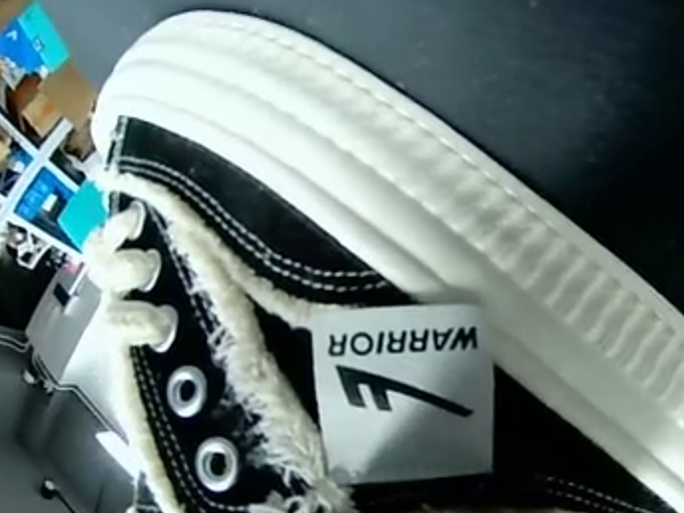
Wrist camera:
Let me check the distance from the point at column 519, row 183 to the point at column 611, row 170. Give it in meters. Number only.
0.020
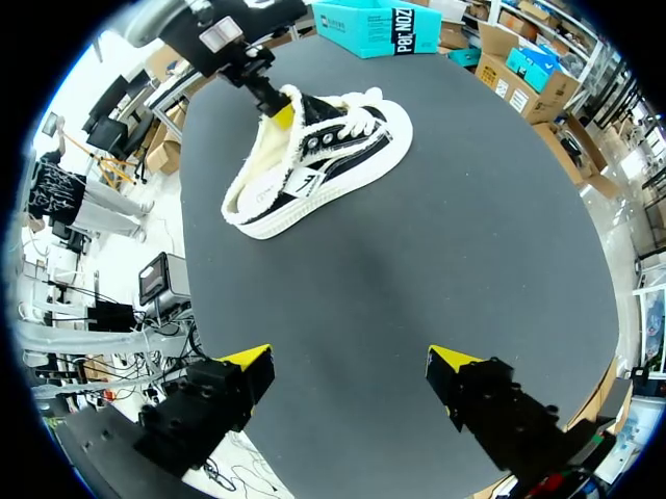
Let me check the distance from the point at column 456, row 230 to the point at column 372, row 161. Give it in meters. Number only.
0.126
